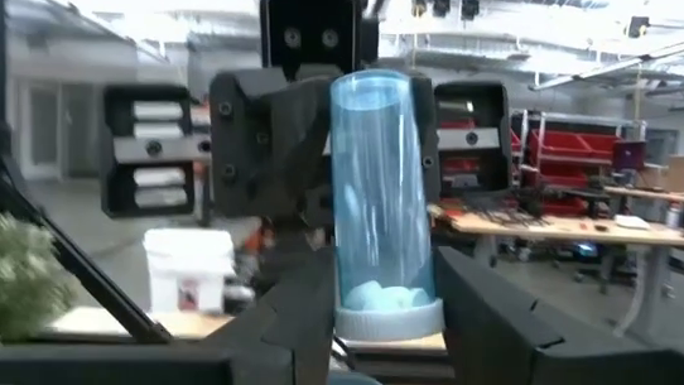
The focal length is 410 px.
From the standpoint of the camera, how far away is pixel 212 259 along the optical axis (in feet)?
6.992

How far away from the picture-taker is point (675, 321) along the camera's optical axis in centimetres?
299.3

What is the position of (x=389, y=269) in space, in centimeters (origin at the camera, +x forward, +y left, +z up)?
(9.3, -1.1, -1.8)

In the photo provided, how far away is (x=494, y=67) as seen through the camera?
190.73 inches

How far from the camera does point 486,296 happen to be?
0.075 meters

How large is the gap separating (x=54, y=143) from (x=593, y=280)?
5998mm

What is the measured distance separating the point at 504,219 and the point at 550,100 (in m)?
3.114

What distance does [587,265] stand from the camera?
161.13 inches

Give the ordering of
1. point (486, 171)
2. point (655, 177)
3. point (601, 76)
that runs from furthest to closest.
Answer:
point (601, 76) > point (655, 177) > point (486, 171)

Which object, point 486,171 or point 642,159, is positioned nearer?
point 486,171

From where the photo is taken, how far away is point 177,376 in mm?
35

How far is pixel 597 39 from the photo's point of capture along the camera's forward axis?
4403mm

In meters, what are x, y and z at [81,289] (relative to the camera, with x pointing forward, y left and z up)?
(0.458, 0.296, -0.110)

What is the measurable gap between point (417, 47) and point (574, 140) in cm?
199.9

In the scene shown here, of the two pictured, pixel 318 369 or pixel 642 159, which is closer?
pixel 318 369

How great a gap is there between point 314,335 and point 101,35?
5.553 metres

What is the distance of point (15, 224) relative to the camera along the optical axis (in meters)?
0.400

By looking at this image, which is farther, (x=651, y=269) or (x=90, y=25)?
(x=90, y=25)

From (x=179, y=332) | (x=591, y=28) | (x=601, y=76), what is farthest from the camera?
(x=601, y=76)

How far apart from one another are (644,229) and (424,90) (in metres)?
3.055

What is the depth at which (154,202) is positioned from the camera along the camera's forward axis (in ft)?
0.573

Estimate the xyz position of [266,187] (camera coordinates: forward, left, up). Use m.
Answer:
(0.154, 0.028, 0.002)

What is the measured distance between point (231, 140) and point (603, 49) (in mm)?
5461
